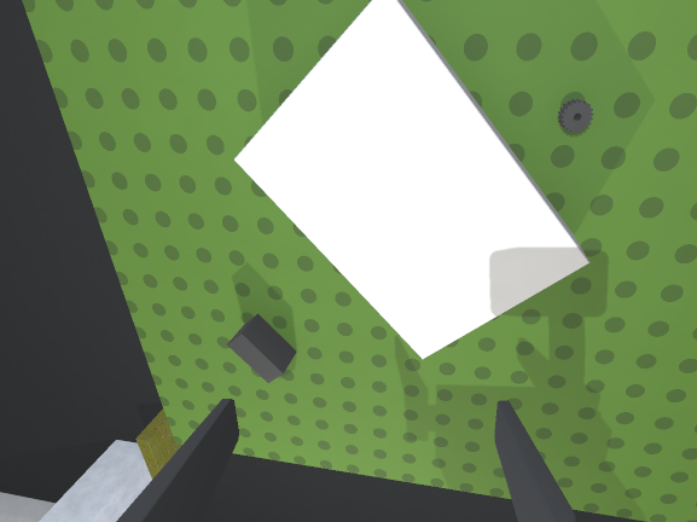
How far the fingers are from the box at x=262, y=348, in millimetres?
Answer:
Approximately 366mm
How far the fingers are from the gear, in millimetres?
Answer:
Approximately 305mm
How far the fingers are from the spot at x=228, y=15, in millimetres?
Answer:
Approximately 369mm
How far the fingers are from the spot at x=431, y=62, in millimetres?
Answer:
Approximately 251mm
How far the fingers are from the box at x=410, y=184, in millimetres?
Answer:
Approximately 233mm
How far the fingers are from the spot at x=150, y=160, in millimetres?
Answer:
Approximately 414mm
